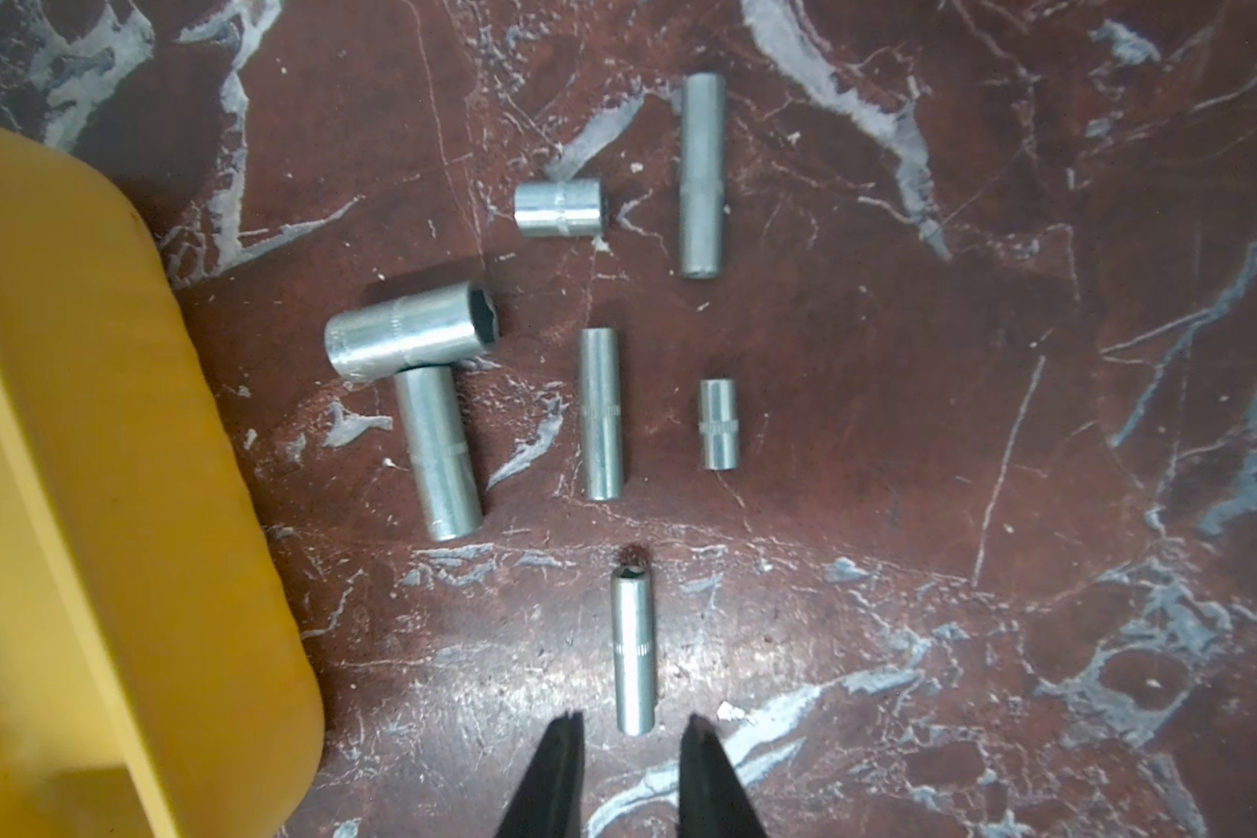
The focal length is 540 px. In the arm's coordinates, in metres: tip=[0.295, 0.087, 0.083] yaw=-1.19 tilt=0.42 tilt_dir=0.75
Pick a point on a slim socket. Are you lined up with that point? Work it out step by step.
Slim socket: at (633, 645)
Going straight down, the gripper lands at: (667, 591)
Error right in the picture ≈ -0.008 m
Error up in the picture ≈ -0.013 m
Picture right, in the arm's axes = (cos(yaw), sin(yaw)) = (cos(-1.19), sin(-1.19)) = (0.372, -0.928)
Picture up, in the arm's axes = (-sin(yaw), cos(yaw)) = (0.928, 0.372)
Move = error right × picture right + error up × picture up = -0.008 × (0.372, -0.928) + (-0.013) × (0.928, 0.372) = (-0.015, 0.003) m
New position = tip + move = (0.295, 0.087) + (-0.015, 0.003) = (0.280, 0.090) m
Length of the move = √((-0.015)² + 0.003²) = 0.015 m
Lined up (within 0.02 m)? 0.015 < 0.02, so yes
